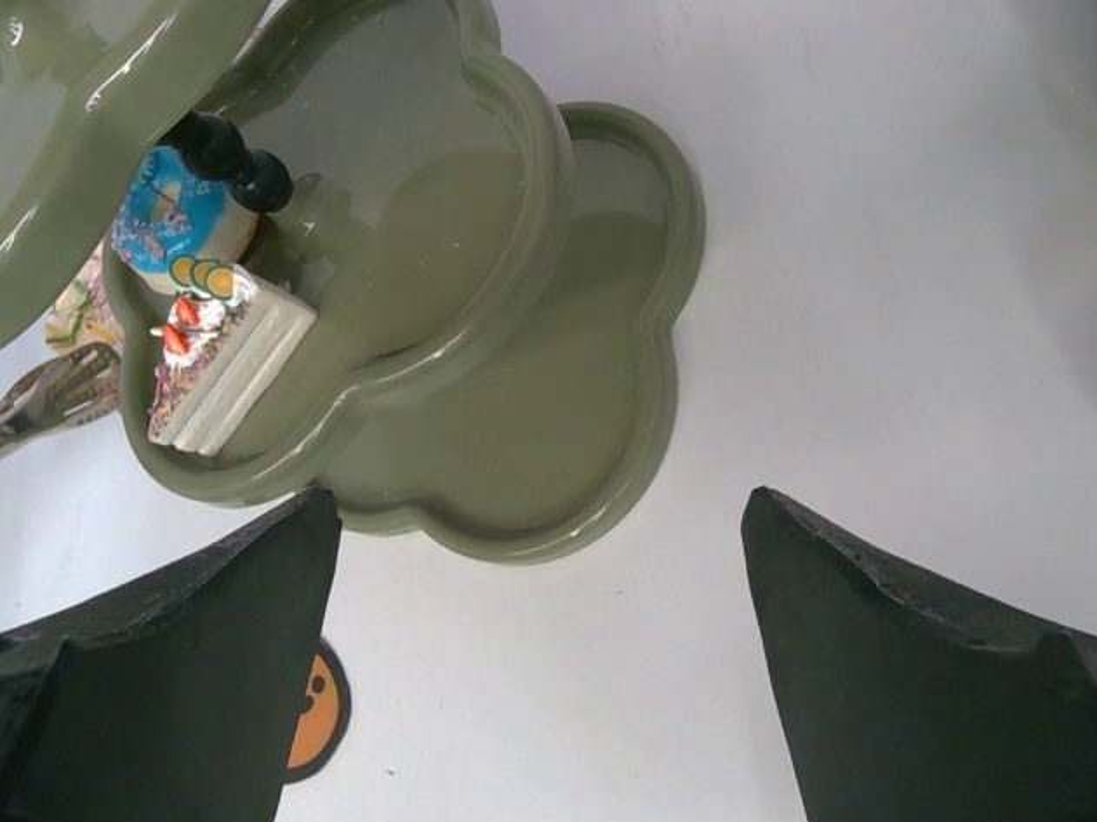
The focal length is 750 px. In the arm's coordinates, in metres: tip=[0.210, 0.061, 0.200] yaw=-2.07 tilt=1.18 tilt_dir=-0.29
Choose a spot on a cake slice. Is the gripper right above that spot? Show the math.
Cake slice: pixel (237, 325)
Going straight down, the gripper lands at: (747, 553)
Gap right in the picture ≈ -0.147 m
Gap up in the picture ≈ 0.077 m
Picture right, in the arm's axes = (cos(yaw), sin(yaw)) = (cos(-2.07), sin(-2.07)) = (-0.479, -0.878)
Picture up, in the arm's axes = (-sin(yaw), cos(yaw)) = (0.878, -0.479)
Move = gap right * picture right + gap up * picture up = -0.147 * (-0.479, -0.878) + 0.077 * (0.878, -0.479) = (0.138, 0.092) m
New position = tip + move = (0.210, 0.061) + (0.138, 0.092) = (0.348, 0.153) m
Distance to move = sqrt(0.138^2 + 0.092^2) = 0.166 m
Lined up (within 0.02 m)? 0.166 >= 0.02, so no
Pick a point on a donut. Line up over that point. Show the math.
Donut: pixel (181, 216)
Going straight down, the gripper lands at: (747, 553)
Gap right in the picture ≈ -0.185 m
Gap up in the picture ≈ 0.130 m
Picture right, in the arm's axes = (cos(yaw), sin(yaw)) = (cos(-2.07), sin(-2.07)) = (-0.479, -0.878)
Picture up, in the arm's axes = (-sin(yaw), cos(yaw)) = (0.878, -0.479)
Move = gap right * picture right + gap up * picture up = -0.185 * (-0.479, -0.878) + 0.130 * (0.878, -0.479) = (0.203, 0.100) m
New position = tip + move = (0.210, 0.061) + (0.203, 0.100) = (0.413, 0.161) m
Distance to move = sqrt(0.203^2 + 0.100^2) = 0.226 m
Already lined up (within 0.02 m)? 0.226 >= 0.02, so no
